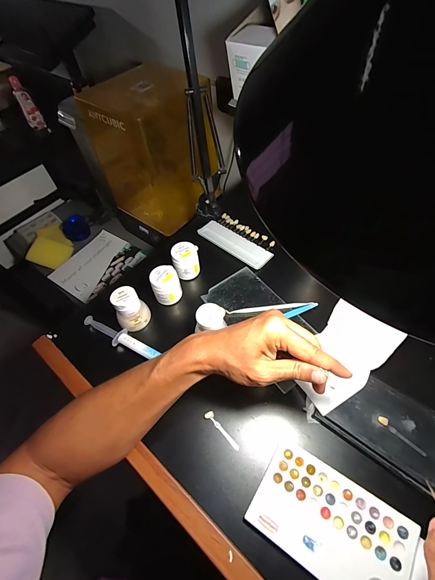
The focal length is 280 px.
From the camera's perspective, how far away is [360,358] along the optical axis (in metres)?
0.38

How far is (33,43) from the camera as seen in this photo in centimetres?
81.4

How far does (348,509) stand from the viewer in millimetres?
295

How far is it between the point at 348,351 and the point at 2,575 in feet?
1.35

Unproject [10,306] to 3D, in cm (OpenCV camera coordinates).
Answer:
(-105.8, 8.7, 144.1)

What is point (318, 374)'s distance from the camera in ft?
0.89

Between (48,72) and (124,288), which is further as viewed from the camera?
(48,72)

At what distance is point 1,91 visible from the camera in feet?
2.84

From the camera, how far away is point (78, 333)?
792mm

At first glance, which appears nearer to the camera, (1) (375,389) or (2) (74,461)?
(2) (74,461)

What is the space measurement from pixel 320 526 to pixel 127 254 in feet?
2.31

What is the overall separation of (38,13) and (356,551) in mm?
1338

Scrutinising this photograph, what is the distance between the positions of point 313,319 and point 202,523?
0.30 metres

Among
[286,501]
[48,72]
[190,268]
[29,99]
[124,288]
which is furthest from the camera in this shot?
[48,72]

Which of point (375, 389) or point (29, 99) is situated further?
point (29, 99)

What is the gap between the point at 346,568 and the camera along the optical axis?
0.886 feet

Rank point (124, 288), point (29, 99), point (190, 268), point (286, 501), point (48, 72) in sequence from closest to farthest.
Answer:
point (286, 501)
point (124, 288)
point (190, 268)
point (29, 99)
point (48, 72)

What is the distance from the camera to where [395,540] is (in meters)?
0.28

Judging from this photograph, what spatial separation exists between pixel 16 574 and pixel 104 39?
42.61 inches

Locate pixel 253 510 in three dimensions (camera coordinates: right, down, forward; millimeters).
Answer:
(38, 234, 299)

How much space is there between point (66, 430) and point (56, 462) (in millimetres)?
35

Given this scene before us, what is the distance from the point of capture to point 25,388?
4.978 feet

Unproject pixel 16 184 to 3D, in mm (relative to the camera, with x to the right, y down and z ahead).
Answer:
(-612, -322, 855)
